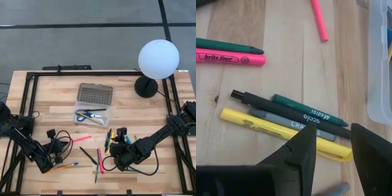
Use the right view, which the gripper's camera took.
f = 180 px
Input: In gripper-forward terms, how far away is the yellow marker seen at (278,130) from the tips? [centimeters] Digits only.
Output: 3.8
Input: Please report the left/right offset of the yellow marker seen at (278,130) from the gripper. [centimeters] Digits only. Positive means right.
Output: -4.4
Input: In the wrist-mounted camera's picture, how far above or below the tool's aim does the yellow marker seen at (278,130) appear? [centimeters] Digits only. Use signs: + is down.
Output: 2.3
